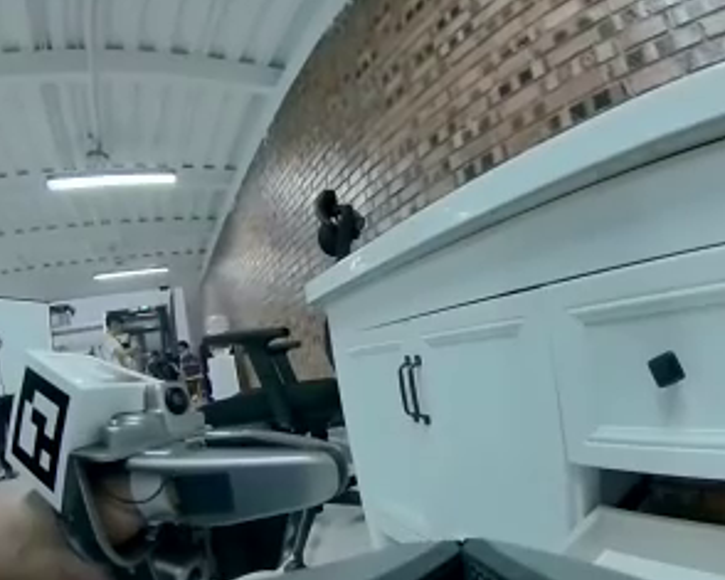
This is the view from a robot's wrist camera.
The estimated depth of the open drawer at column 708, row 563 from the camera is 8.6 inches.
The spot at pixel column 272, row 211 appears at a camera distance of 117.9 inches.
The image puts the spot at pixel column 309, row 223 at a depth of 90.5 inches.
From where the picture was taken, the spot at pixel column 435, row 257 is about 22.9 inches away.
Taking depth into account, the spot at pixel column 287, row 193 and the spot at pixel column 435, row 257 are 88.4 inches apart.
